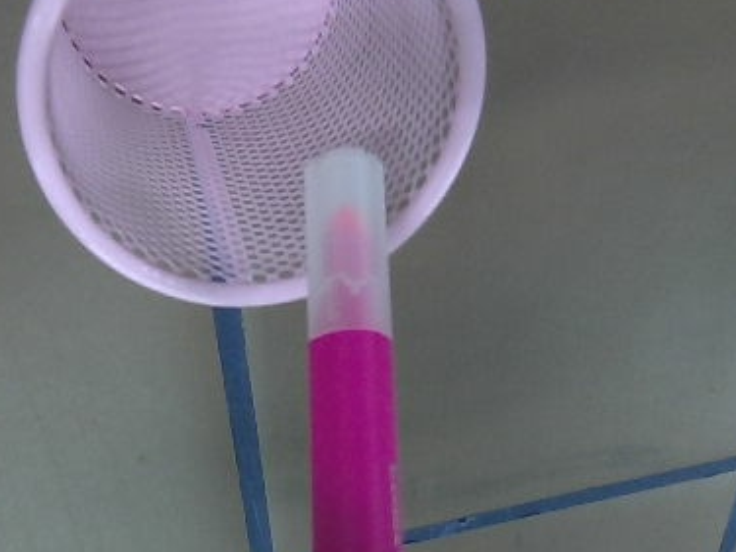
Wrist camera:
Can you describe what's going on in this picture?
A bright pink marker with a cloudy, see-through cap points toward a pale pink holder, its capped end overlapping the holder's rim in view. Behind them is a plain grayish surface marked with strips of blue tape or lines.
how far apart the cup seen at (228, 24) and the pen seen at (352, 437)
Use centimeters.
About 14.7 centimetres, straight-line.
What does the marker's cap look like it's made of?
It looks like translucent, frosted plastic.
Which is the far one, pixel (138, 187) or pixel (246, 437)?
Pixel (246, 437), I'd say.
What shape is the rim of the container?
Round, like a circle
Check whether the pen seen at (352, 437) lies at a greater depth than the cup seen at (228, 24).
no
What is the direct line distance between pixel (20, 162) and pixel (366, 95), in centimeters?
Around 11.0 centimetres.
